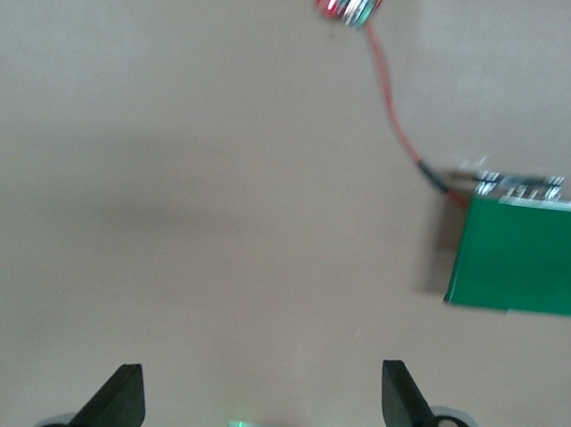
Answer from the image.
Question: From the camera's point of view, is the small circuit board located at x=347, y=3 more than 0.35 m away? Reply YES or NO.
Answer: YES.

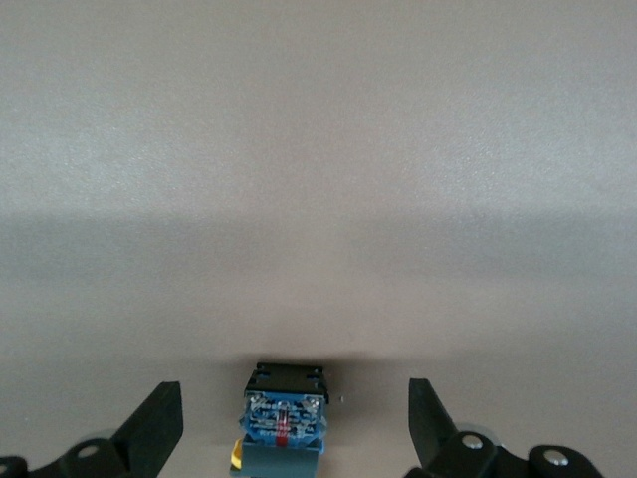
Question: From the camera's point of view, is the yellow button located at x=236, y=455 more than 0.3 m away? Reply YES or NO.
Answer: NO.

